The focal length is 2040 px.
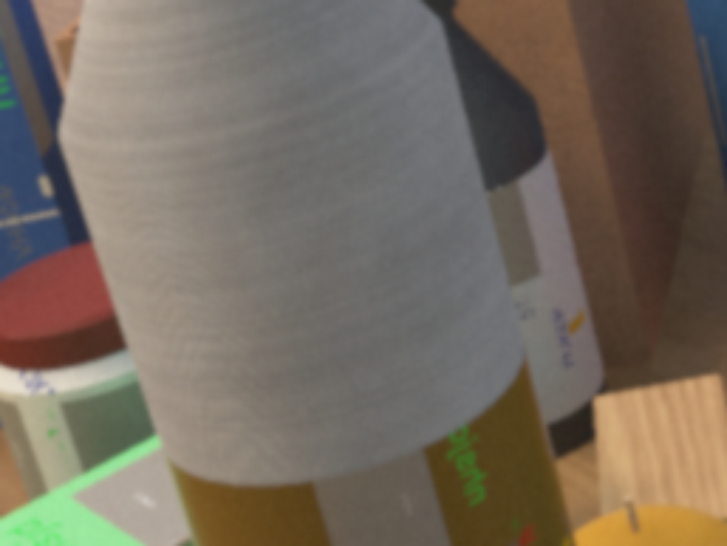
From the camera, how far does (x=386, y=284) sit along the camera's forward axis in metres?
0.42

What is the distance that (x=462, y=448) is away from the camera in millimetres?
444

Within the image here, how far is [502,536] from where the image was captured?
1.496ft

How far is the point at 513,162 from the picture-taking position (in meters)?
0.70

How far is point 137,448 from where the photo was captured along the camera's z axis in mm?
623

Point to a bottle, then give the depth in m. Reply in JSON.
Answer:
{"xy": [335, 360], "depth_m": 0.427}
